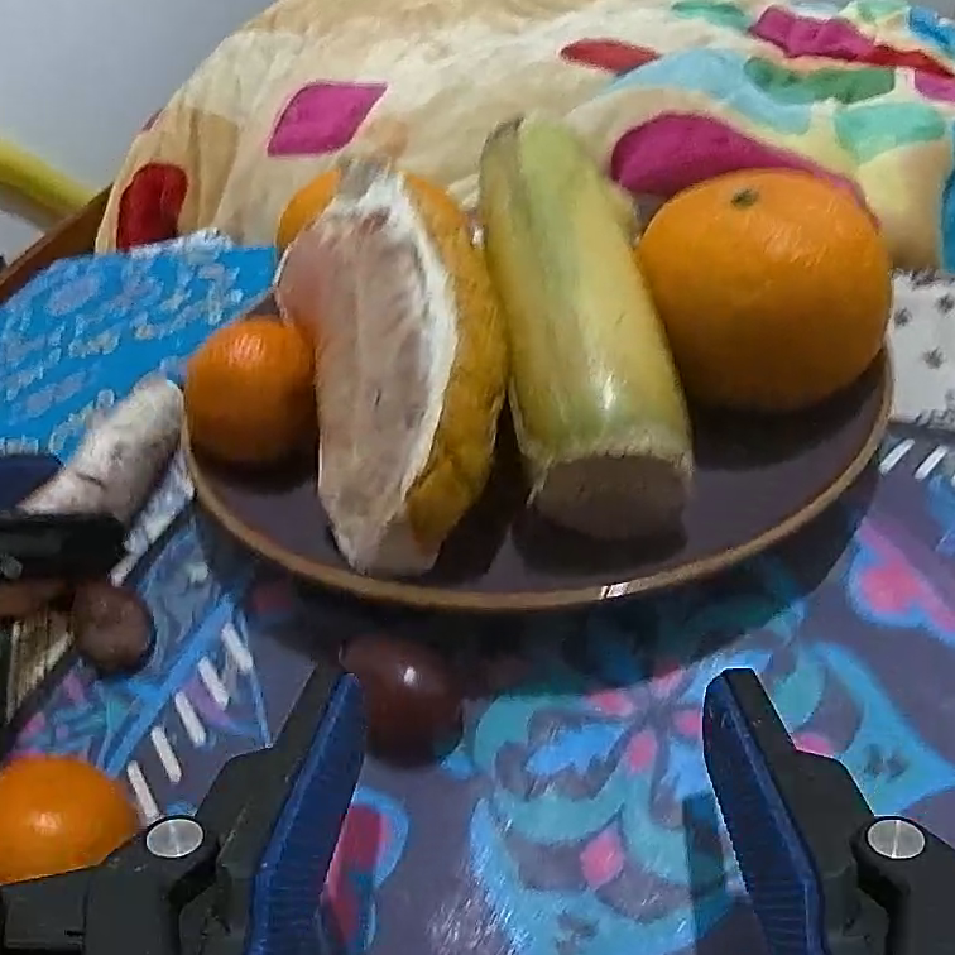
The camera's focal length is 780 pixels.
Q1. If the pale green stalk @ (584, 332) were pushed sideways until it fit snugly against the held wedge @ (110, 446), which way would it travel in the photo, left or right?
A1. left

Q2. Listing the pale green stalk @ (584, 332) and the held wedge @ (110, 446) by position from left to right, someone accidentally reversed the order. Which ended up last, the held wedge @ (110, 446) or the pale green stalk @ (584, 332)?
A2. the held wedge

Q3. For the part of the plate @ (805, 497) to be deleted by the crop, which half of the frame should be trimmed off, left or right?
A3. right

